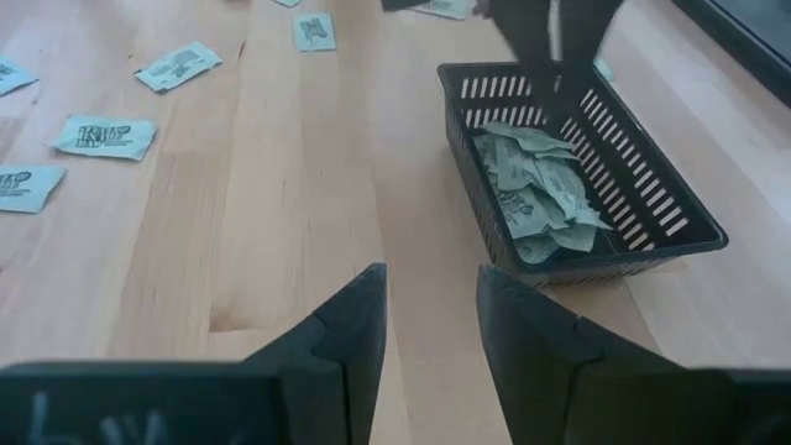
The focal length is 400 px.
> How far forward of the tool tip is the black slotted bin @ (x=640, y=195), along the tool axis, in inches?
5.1 in.
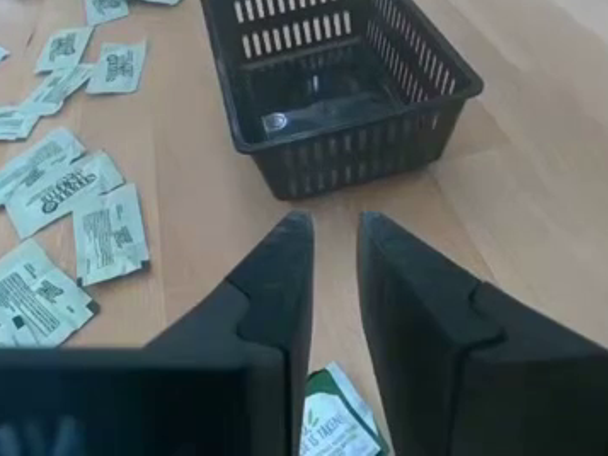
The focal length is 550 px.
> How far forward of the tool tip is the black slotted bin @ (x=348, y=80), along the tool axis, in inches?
9.6 in.
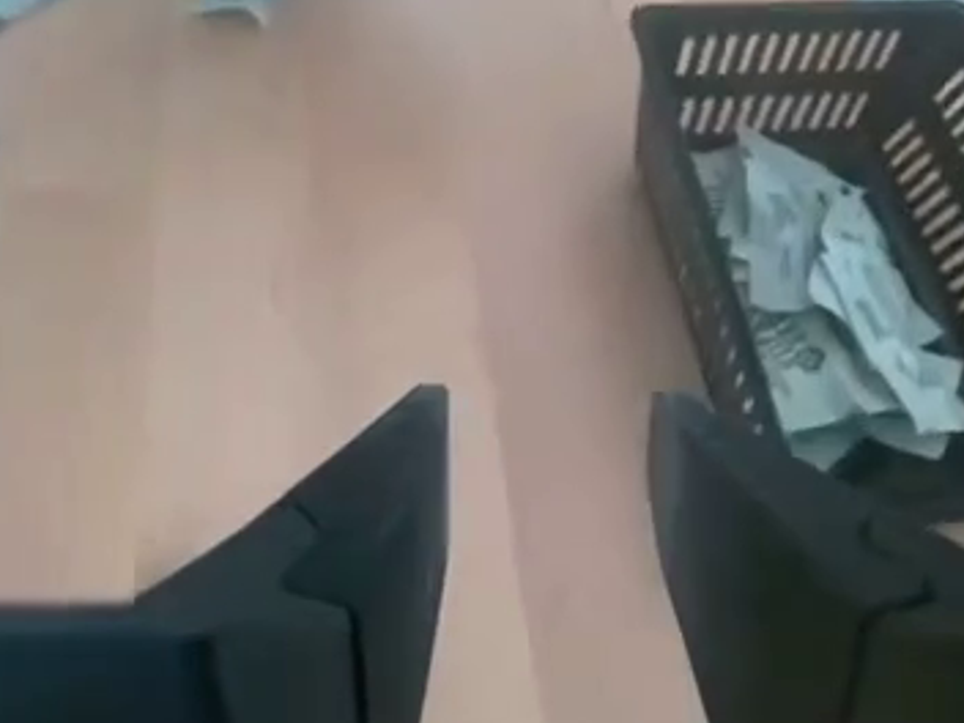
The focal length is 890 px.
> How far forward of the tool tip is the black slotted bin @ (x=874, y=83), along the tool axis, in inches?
7.9 in.
